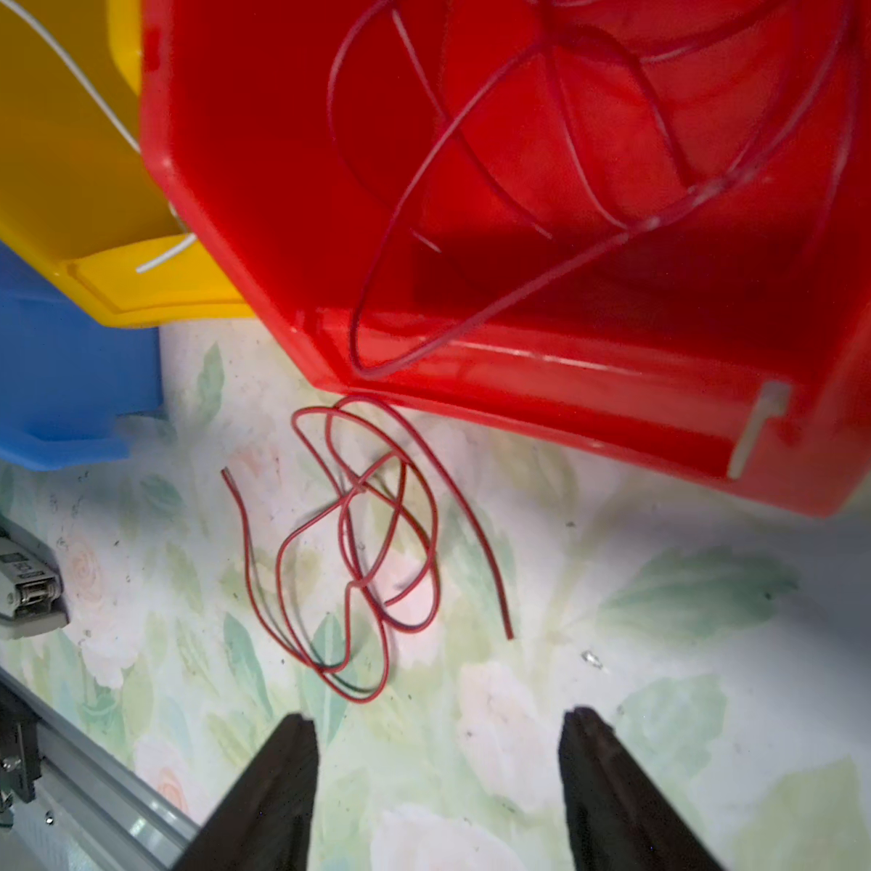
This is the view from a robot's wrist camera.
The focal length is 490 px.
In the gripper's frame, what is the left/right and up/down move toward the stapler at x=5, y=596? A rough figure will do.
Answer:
Left: 26 cm, then down: 12 cm
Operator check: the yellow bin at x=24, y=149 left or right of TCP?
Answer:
Left
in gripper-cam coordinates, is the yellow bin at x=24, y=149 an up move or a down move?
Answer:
Up
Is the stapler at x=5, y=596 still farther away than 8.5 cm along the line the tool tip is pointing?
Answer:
Yes
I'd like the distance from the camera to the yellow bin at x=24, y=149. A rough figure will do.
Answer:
16 cm
